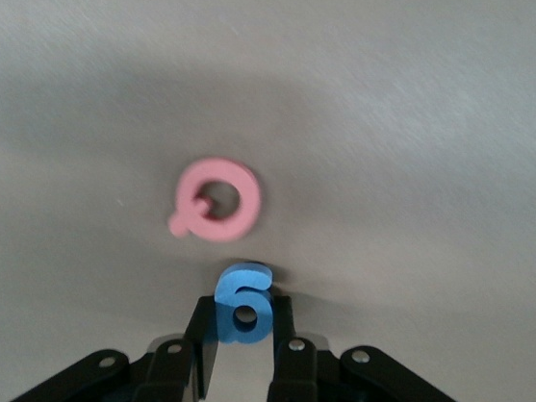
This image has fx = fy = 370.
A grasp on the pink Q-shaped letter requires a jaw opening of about 1.3 inches.
